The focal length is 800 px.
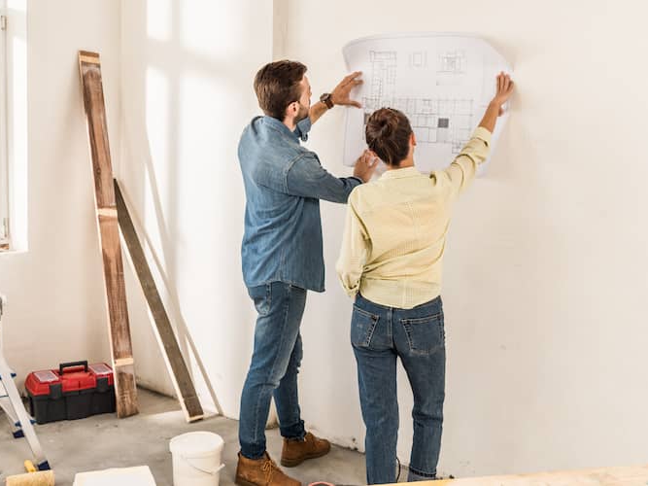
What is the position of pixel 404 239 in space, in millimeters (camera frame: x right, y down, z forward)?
(248, -10, 2445)

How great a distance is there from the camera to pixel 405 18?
303cm

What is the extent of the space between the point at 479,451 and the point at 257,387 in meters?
0.88

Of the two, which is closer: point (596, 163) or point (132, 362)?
point (596, 163)

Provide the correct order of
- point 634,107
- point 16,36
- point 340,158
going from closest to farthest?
point 634,107 < point 340,158 < point 16,36

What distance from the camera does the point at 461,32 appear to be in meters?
2.87

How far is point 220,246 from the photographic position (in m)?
3.78

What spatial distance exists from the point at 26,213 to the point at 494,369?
7.93 feet

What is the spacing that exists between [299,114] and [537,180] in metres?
0.93

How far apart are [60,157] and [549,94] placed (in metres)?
2.50

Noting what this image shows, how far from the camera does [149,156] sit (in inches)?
161

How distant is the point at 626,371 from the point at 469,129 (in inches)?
39.0

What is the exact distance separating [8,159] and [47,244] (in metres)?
0.47

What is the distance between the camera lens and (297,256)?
2.91m

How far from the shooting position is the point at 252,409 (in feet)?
9.93

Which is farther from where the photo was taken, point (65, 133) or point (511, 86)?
point (65, 133)

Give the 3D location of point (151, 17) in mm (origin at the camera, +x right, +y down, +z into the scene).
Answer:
(-871, -1133, 4007)

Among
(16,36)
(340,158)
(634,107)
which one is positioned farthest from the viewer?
(16,36)

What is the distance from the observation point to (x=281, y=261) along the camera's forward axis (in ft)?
9.50

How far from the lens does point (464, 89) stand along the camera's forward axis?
2.87m

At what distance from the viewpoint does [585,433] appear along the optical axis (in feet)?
8.94

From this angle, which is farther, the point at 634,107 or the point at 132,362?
the point at 132,362

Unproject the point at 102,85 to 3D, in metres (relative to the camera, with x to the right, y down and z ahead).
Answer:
(-1.14, -0.82, 4.11)
